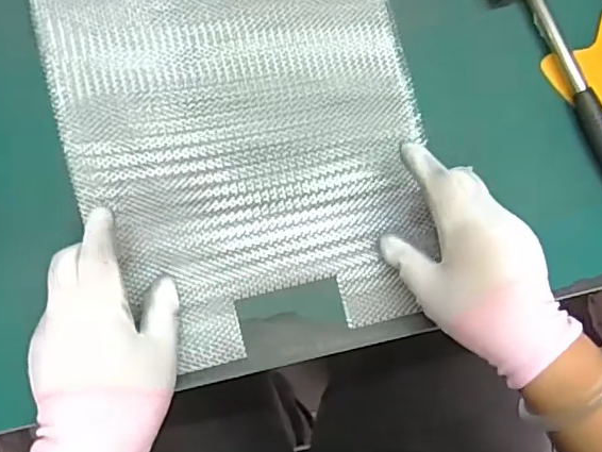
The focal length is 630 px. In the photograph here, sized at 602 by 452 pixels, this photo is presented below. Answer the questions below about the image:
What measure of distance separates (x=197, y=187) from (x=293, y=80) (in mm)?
109

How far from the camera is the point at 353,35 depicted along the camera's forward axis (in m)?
0.484

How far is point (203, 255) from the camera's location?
1.472 feet

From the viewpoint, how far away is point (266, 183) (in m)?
0.469

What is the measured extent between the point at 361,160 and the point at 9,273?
0.294 m

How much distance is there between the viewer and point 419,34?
53.5 centimetres

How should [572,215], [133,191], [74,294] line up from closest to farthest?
[74,294] < [133,191] < [572,215]

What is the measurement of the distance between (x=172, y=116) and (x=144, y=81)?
3.0 cm

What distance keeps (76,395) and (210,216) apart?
15.2cm

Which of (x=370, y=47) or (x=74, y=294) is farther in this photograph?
(x=370, y=47)

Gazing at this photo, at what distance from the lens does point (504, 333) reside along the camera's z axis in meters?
0.388

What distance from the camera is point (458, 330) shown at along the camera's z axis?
404 millimetres

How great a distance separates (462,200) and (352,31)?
0.543ft

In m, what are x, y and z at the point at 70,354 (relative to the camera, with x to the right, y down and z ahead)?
(-0.134, 0.076, 0.374)

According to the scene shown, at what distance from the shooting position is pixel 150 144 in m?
0.456

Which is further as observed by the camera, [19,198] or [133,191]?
[19,198]

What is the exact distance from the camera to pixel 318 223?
0.463 m

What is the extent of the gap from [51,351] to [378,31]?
0.319 m

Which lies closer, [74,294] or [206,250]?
[74,294]

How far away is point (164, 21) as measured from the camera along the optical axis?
46.9 cm

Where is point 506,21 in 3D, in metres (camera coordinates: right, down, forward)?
(0.164, -0.161, 0.501)

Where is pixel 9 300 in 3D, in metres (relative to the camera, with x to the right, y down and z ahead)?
(-0.232, 0.061, 0.517)

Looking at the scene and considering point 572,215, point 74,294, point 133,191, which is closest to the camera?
point 74,294
